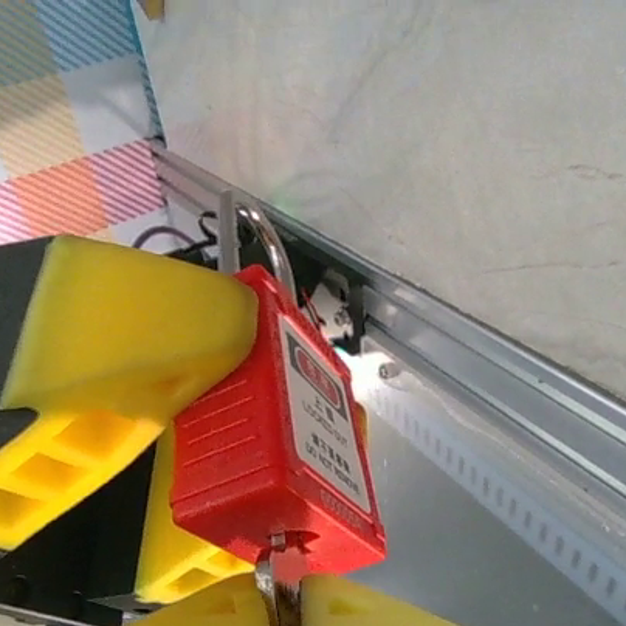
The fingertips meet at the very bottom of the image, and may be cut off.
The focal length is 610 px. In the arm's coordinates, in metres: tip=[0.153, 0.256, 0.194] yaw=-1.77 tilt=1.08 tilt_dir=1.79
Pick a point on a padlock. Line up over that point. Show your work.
Padlock: pixel (270, 445)
Spot straight below the gripper: (360, 561)
Error right in the image ≈ -0.013 m
Error up in the image ≈ 0.022 m
Image right, in the arm's axes = (cos(yaw), sin(yaw)) = (cos(-1.77), sin(-1.77)) = (-0.198, -0.980)
Image up, in the arm's axes = (-sin(yaw), cos(yaw)) = (0.980, -0.198)
Move = error right × image right + error up × image up = -0.013 × (-0.198, -0.980) + 0.022 × (0.980, -0.198) = (0.024, 0.008) m
Target = tip + move = (0.153, 0.256) + (0.024, 0.008) = (0.177, 0.264) m
Distance to move = √(0.024² + 0.008²) = 0.025 m
Lined up already (within 0.02 m)? 0.025 ≥ 0.02, so no
